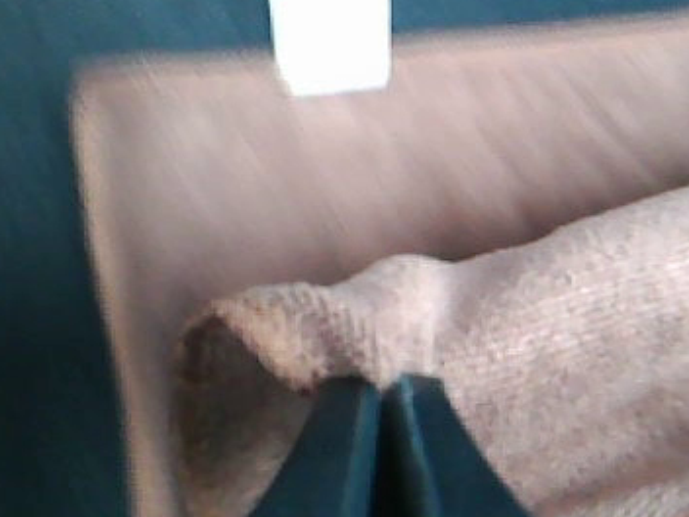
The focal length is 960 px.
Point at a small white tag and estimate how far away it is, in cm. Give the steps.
Pixel: (327, 10)
Edges: (269, 16), (390, 16)
Apparent size = 390 − 269 = 121 px
Physical size ≈ 3.4 cm
Depth = focal length × physical size / apparent size = 960 × 3.4 / 121 = 27.0 cm
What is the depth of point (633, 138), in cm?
28.5
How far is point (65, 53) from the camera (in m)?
0.229
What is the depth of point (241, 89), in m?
0.243
